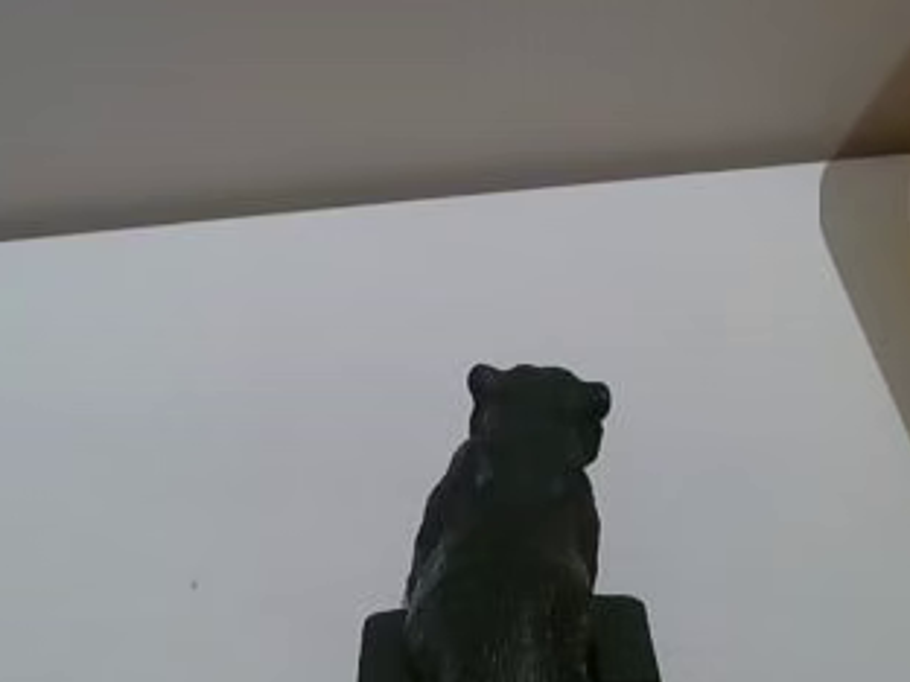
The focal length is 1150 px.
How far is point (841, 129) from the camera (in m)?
0.28
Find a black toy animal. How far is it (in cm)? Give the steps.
Pixel: (500, 581)
Endpoints: (406, 624), (590, 621)
Size in pixels = √((590 - 406)² + (624 - 621)²) = 184 px
True size ≈ 2.4 cm
Depth = focal length × true size / size in pixels = 1150 × 2.4 / 184 = 15.0 cm
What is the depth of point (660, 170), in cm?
27.7
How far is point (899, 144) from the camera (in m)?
0.28
